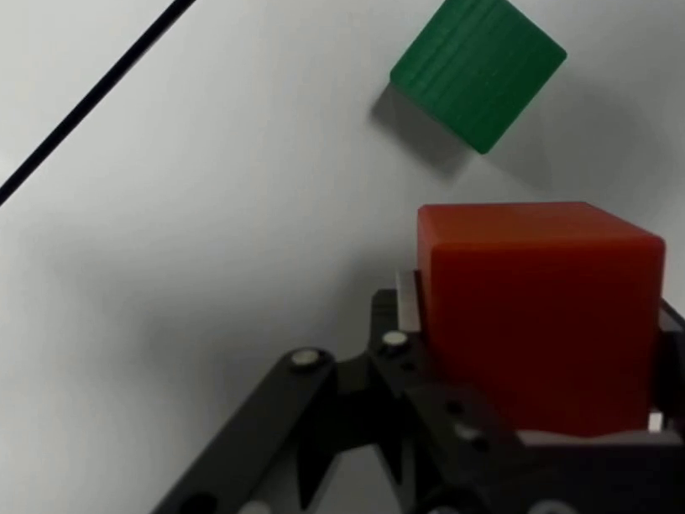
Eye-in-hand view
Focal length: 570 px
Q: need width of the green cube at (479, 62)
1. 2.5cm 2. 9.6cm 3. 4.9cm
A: 3
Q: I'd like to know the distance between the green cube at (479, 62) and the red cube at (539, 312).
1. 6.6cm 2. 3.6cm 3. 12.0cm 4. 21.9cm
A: 3
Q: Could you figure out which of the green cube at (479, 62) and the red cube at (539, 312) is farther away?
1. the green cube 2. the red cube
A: 1
